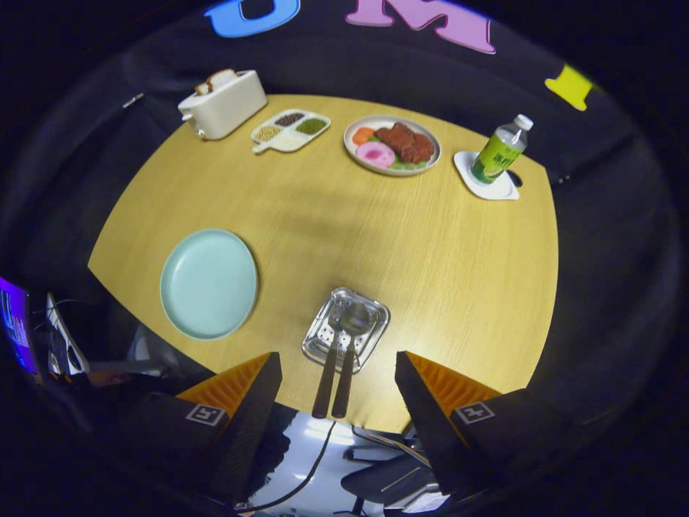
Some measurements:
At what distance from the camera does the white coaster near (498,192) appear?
15.2 inches
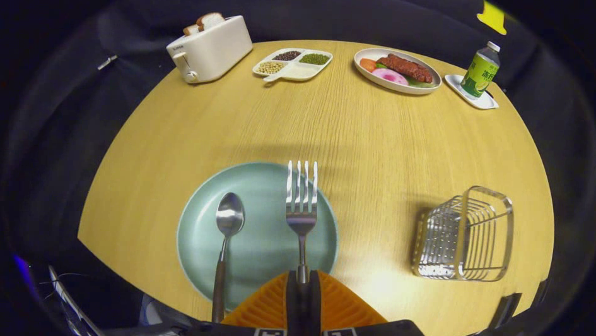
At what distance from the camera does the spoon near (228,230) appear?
9.5 inches
